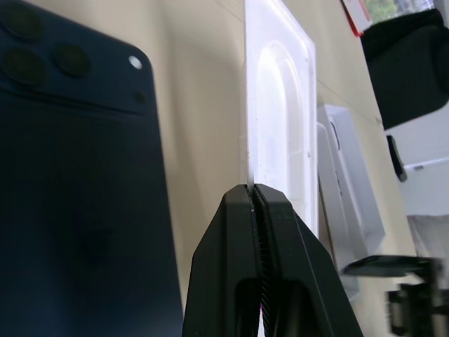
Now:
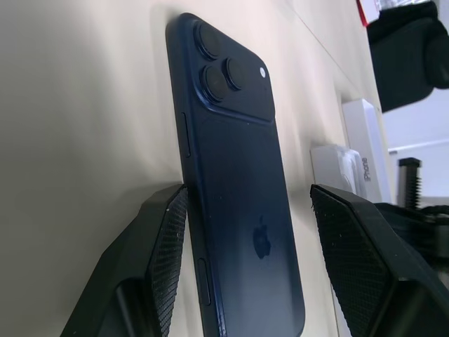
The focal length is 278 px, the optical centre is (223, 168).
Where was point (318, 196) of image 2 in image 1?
on the gripper
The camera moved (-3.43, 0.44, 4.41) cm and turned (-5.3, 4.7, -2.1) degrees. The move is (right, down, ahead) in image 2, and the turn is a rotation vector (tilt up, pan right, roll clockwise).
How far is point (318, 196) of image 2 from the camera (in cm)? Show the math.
In image 1: it moves with the camera, so can't triangulate
Depth ≈ 10.0 cm
